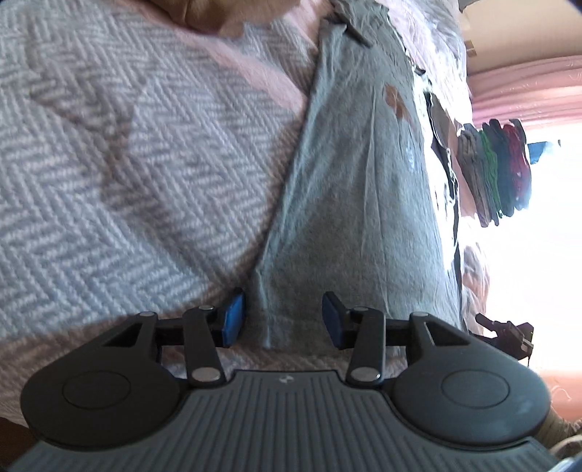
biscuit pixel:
not found
herringbone bedspread pixel:
(127, 163)
